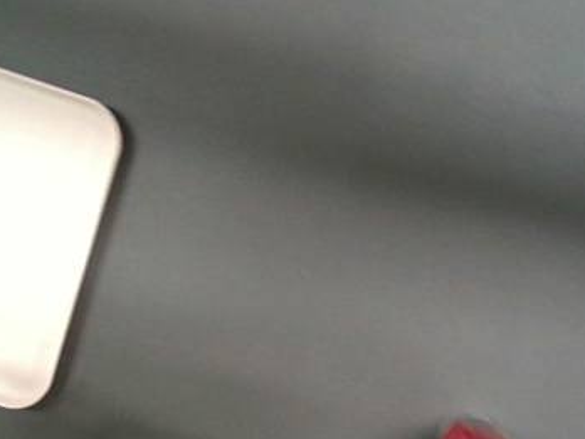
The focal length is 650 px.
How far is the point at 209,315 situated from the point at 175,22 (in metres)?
0.24

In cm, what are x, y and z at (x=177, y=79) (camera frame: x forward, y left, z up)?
(55.2, 9.4, 11.3)

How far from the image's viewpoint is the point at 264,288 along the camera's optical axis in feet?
1.77

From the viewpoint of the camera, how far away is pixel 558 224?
0.52 m

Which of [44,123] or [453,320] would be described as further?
[44,123]

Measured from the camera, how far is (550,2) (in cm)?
52.5

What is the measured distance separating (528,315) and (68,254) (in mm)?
387

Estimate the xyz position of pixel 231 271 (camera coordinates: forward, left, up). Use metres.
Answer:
(0.543, 0.051, -0.044)

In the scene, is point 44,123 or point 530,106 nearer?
point 530,106

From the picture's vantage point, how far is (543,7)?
0.53m

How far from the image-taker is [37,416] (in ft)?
1.82

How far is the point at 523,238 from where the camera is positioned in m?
0.52

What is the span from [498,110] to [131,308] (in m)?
0.34

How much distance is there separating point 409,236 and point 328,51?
16.3 centimetres

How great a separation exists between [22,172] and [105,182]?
7.1cm

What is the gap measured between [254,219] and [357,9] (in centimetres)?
18.8

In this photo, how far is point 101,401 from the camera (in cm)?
55.1

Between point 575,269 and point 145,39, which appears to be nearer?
point 575,269

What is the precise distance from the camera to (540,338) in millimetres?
516

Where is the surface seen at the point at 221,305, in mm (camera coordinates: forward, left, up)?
(543, 60, -73)

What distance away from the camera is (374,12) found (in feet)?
1.76
